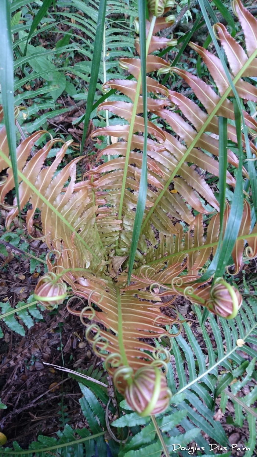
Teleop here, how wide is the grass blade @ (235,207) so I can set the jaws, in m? 0.015
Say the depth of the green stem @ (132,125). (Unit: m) 0.541
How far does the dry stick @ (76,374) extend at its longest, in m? 0.156
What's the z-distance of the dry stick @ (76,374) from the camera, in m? 0.668
